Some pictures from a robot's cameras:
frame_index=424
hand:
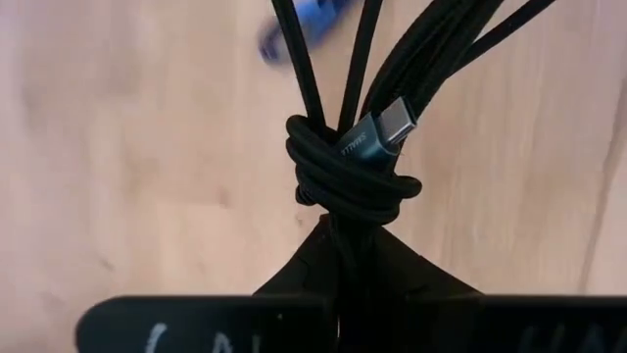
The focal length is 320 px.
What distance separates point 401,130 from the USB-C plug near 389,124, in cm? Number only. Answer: 0.4
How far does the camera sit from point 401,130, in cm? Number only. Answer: 8.3
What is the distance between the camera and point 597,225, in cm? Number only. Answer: 19.7
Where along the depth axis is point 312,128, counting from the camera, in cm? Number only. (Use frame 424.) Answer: 9.4
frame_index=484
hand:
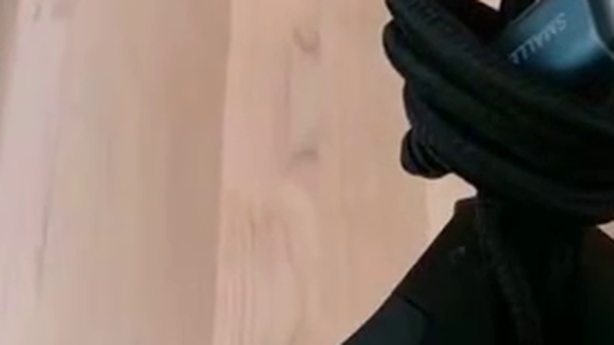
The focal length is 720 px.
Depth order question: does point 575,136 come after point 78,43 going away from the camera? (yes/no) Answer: no
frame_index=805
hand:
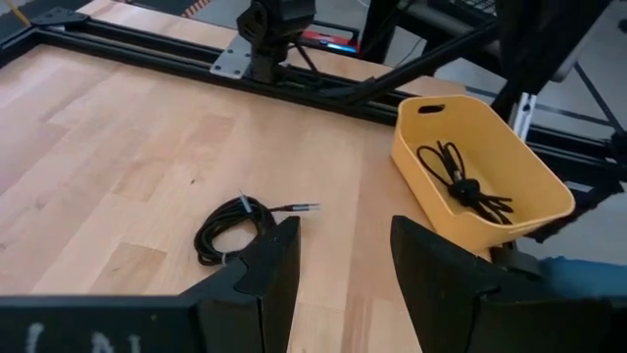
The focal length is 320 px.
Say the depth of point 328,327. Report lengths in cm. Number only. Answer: 29.6
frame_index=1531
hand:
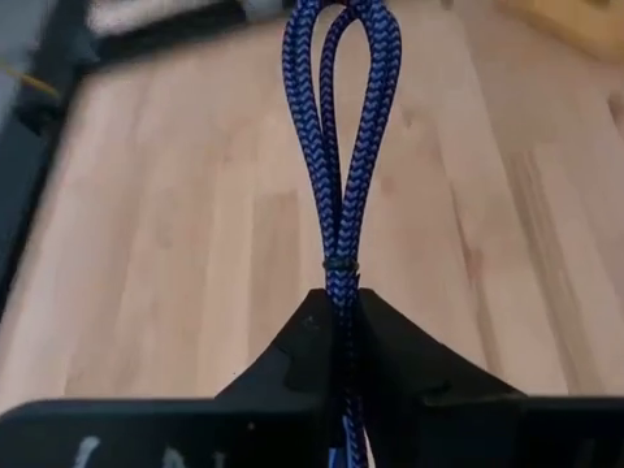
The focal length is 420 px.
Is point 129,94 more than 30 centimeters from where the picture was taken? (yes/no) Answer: yes
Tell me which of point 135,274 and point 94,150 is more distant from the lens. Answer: point 94,150
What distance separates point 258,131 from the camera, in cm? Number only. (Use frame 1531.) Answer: 47.8
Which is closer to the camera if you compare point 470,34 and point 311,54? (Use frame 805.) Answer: point 470,34
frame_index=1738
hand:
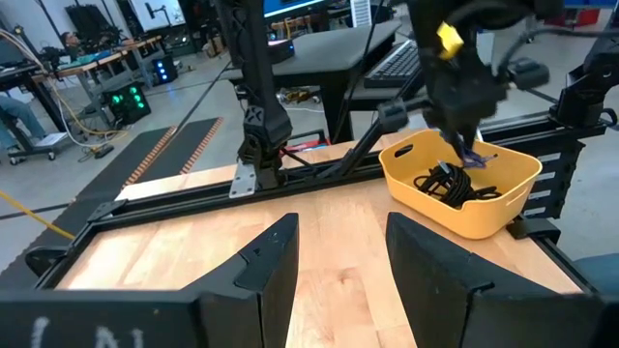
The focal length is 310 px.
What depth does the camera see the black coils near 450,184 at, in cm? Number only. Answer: 48.2
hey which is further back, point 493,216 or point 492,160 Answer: point 492,160
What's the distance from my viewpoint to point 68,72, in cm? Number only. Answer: 394.0
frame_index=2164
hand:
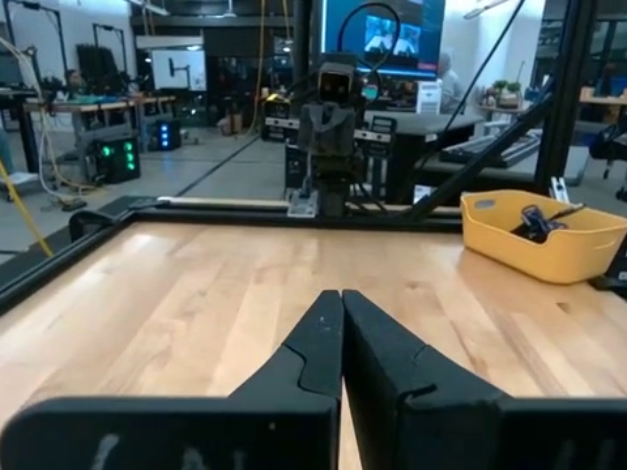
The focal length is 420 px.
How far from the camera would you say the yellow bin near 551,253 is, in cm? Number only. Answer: 55.1
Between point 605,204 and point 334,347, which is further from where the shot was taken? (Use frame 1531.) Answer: point 605,204
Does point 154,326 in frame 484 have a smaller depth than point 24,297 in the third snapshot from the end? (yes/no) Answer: yes
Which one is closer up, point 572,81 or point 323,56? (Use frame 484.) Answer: point 572,81
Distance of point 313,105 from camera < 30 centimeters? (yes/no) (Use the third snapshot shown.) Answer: no
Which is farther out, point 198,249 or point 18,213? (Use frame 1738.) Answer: point 18,213
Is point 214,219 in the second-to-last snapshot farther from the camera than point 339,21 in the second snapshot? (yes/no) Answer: yes
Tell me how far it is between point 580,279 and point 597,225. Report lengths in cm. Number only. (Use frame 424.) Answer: 3.6
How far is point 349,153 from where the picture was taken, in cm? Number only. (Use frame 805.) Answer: 44.9
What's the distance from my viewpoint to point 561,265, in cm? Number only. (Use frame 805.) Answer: 58.9
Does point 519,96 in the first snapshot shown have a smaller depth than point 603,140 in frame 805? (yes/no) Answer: yes
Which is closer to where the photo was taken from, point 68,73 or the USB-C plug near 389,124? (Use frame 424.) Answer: USB-C plug near 389,124
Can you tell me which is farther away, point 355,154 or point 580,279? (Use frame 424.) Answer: point 580,279
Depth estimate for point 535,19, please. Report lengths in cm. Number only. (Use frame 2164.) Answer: 423.3
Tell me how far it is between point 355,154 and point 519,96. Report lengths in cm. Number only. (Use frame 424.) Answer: 15.6
